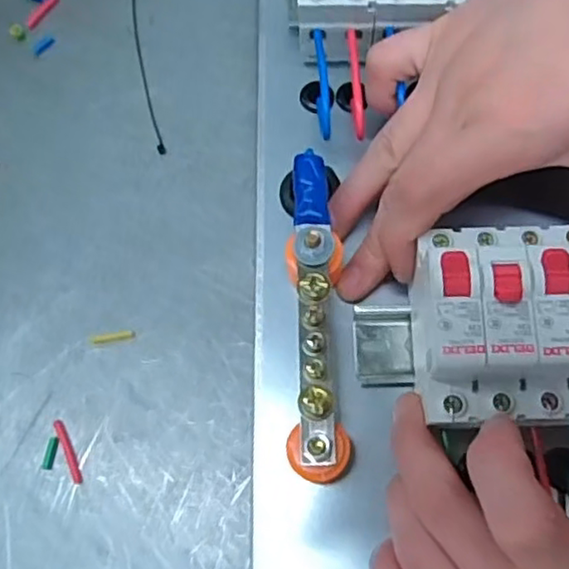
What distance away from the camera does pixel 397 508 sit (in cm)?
23.1

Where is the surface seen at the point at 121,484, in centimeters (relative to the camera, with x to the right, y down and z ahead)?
(-7.2, 8.9, 29.5)

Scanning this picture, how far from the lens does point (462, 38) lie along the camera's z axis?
10.63 inches

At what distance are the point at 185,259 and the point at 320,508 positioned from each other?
0.138 metres

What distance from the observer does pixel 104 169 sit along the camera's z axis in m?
0.353

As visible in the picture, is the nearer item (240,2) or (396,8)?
(396,8)

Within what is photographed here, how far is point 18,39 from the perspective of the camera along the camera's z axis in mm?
381

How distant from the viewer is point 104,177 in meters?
0.352

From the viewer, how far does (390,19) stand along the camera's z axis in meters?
0.307

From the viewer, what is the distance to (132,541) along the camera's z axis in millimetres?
288

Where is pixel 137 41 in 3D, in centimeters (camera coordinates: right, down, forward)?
(-8.1, -13.6, 37.6)

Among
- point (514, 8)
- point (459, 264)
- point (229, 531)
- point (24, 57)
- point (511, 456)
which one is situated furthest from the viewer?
point (24, 57)

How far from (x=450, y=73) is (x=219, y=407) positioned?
178 mm

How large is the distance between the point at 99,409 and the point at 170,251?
0.273 feet

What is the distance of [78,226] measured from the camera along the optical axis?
343 mm

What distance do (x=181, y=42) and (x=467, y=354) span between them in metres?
0.256

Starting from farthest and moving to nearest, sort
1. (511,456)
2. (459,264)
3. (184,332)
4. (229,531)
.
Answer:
(184,332) > (229,531) > (459,264) > (511,456)

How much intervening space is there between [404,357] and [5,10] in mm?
297

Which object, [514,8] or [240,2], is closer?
[514,8]

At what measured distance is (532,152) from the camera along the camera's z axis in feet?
0.804

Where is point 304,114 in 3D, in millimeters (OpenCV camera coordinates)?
(11, -86, 334)

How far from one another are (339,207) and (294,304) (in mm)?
50

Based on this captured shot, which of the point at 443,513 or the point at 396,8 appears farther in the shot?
the point at 396,8
